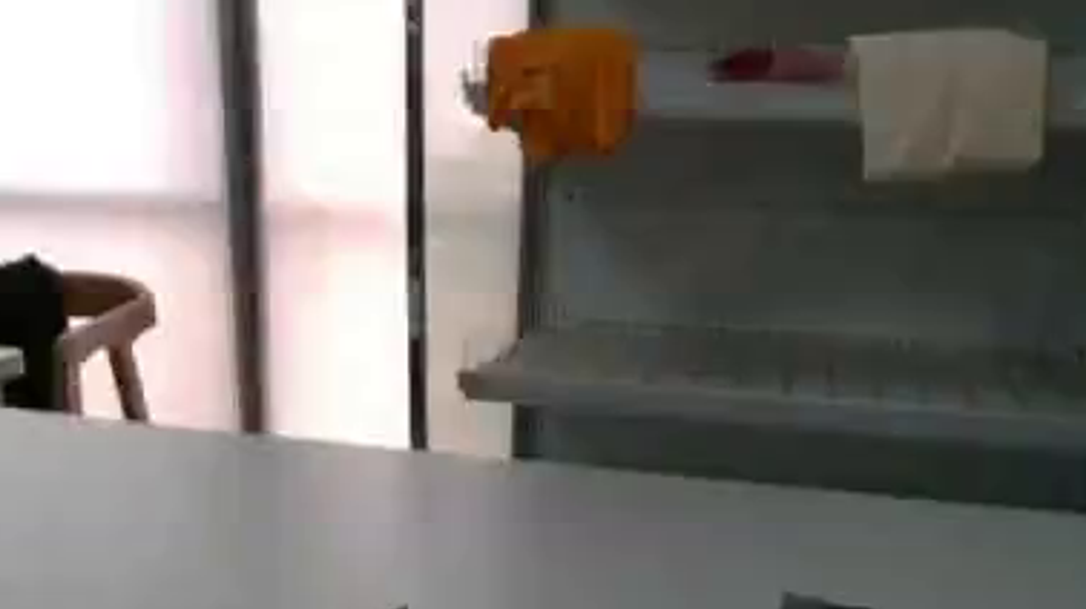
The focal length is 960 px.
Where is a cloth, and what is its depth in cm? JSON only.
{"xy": [955, 81], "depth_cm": 103.9}
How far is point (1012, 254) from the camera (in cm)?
139.8
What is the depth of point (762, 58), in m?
1.219
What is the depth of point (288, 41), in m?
1.846
